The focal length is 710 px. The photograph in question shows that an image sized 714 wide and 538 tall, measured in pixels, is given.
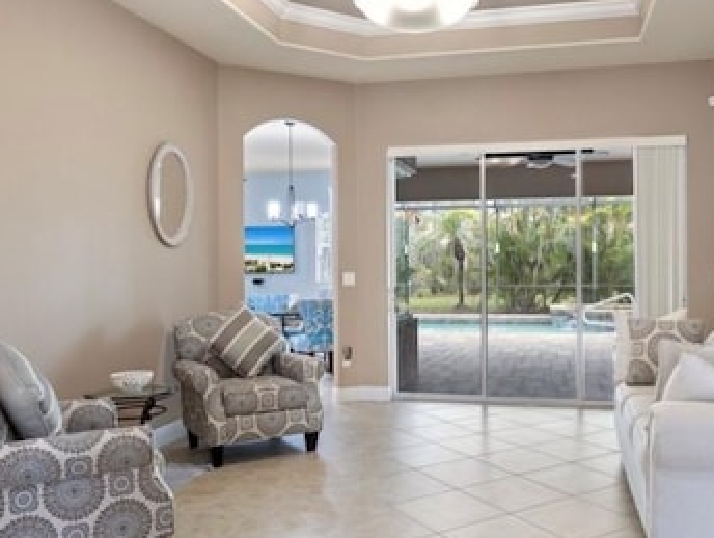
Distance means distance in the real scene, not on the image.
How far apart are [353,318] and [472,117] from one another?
2.12m

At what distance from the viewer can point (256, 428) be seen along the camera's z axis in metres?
4.77

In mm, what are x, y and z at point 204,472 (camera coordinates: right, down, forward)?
(-938, 1268, 4526)

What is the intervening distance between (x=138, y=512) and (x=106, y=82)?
2.80 m

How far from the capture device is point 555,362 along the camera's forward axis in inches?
257

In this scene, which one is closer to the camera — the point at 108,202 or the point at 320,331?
the point at 108,202

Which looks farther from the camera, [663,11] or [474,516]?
[663,11]

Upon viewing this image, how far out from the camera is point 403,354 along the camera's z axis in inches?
266

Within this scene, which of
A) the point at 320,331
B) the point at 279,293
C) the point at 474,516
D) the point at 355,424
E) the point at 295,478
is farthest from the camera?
the point at 279,293

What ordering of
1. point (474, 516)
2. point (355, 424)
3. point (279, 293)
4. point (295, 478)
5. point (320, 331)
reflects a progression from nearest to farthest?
point (474, 516), point (295, 478), point (355, 424), point (320, 331), point (279, 293)

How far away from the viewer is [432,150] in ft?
21.0

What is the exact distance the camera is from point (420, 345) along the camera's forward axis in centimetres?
681

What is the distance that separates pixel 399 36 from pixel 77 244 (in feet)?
9.86

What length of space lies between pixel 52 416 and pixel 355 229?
12.4ft

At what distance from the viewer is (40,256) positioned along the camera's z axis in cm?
405

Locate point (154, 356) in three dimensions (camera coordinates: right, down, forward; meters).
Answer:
(-1.42, 0.62, 5.16)

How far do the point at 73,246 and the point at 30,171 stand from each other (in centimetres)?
54

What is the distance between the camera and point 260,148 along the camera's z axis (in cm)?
1066

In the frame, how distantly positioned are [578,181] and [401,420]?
2574 millimetres

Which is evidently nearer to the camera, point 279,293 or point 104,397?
point 104,397

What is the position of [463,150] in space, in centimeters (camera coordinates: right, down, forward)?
(97, -106, 635)

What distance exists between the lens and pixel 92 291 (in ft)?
14.7

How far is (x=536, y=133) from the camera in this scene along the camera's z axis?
6.14 m
